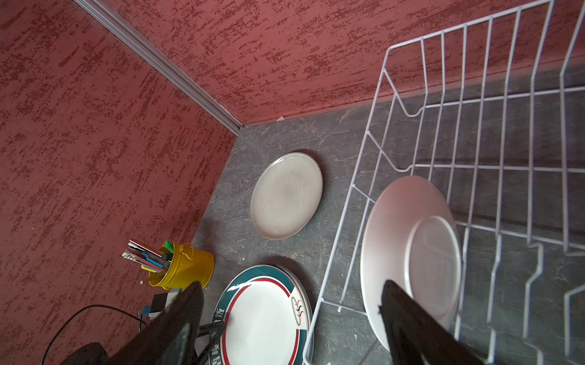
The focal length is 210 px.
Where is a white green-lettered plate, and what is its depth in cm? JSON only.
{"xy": [263, 311], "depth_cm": 40.0}
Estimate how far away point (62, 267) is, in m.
0.480
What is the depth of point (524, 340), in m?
0.213
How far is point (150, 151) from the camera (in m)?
0.608
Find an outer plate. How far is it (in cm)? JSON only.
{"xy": [285, 199], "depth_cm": 48.8}
